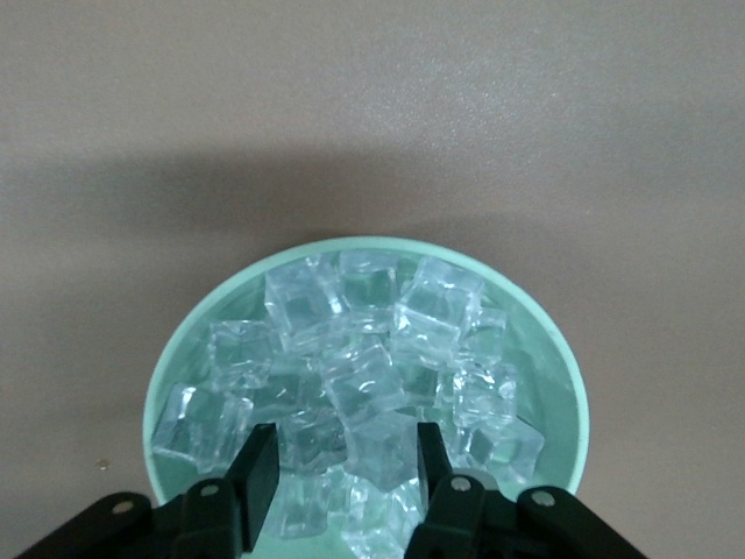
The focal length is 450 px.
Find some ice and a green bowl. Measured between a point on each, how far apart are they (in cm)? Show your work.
Ice: pixel (384, 443), depth ≈ 14.8 cm
Green bowl: pixel (552, 396), depth ≈ 13.9 cm
Offset in the image plane ≈ 5.5 cm
Depth offset = 14.8 - 13.9 = 0.9 cm
Distance = sqrt(offset in the image plane^2 + depth offset^2) = sqrt(5.5^2 + 0.9^2) = 5.6 cm
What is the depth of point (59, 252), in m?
0.172
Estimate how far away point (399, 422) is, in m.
0.149
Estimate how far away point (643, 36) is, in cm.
15.4
